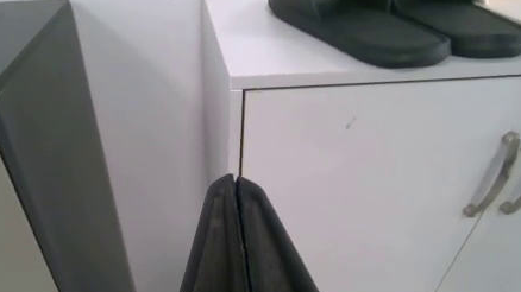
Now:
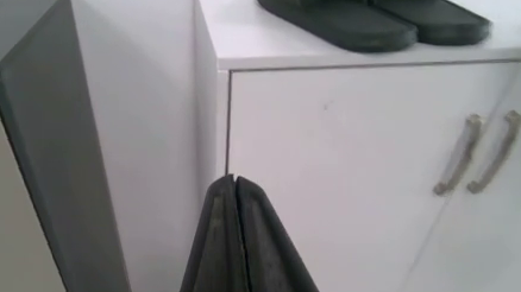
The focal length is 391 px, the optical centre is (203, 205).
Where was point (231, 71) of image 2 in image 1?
[245, 90]
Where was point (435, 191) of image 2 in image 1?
[465, 213]
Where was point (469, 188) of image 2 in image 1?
[502, 208]
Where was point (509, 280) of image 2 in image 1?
out of view
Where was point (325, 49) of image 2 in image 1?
[348, 64]
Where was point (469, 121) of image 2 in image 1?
[505, 139]
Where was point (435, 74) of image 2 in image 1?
[470, 89]
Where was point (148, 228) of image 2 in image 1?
[155, 241]
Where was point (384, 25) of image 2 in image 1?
[413, 37]
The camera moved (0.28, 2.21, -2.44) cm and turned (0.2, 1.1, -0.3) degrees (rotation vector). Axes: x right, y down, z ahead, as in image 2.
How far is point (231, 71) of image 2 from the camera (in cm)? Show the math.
Match in image 1: (245, 90)
Lens distortion: small
Without the rotation = (245, 90) rotated by (-0.2, -1.1, 0.3) degrees = (238, 92)
Disparity in y = 92 - 71 = 21 px
Pixels from centre = 92 - 205 = -113 px
Depth = (focal length × move down - pixels from centre × move ahead) / disparity = (391 × 2.21 - (-113) × (-2.44)) / 21 = (864.11 - 275.72) / 21 = 588.39 / 21 = 28.0 cm
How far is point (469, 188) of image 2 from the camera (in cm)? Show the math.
Match in image 1: (502, 208)
Lens distortion: small
Without the rotation = (502, 208) rotated by (-0.2, -1.1, 0.3) degrees = (490, 211)
Disparity in y = 211 - 188 = 23 px
Pixels from centre = 211 - 205 = 6 px
Depth = (focal length × move down - pixels from centre × move ahead) / disparity = (391 × 2.21 - 6 × (-2.44)) / 23 = (864.11 - (-14.64)) / 23 = 878.75 / 23 = 38.2 cm
